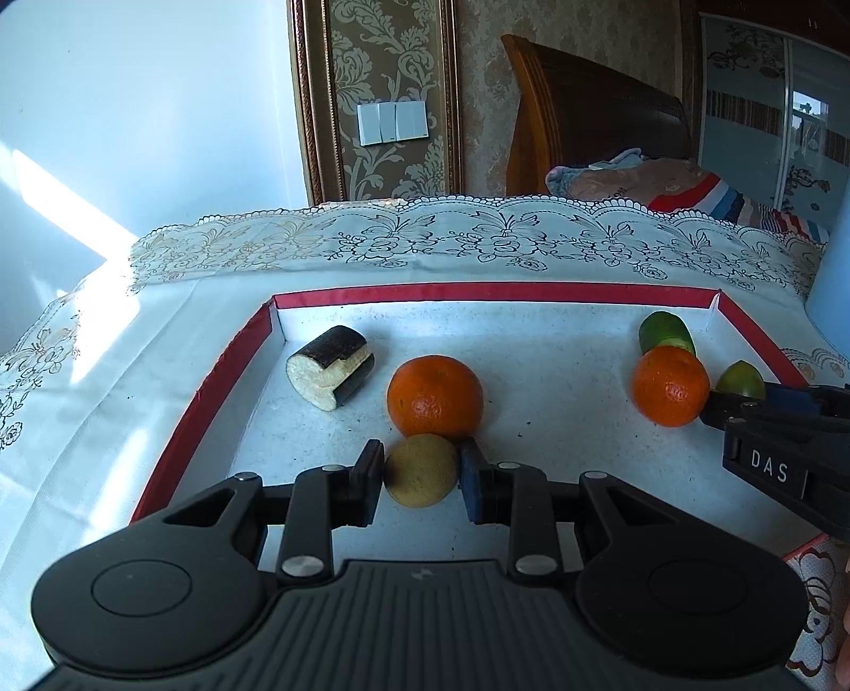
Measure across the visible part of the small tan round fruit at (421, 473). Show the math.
Real span ~ 2.8 cm
Edges: (421, 434), (421, 508)
Apparent span = 508 - 434 = 74 px
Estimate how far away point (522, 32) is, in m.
0.88
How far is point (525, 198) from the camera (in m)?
0.47
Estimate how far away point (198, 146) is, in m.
0.58
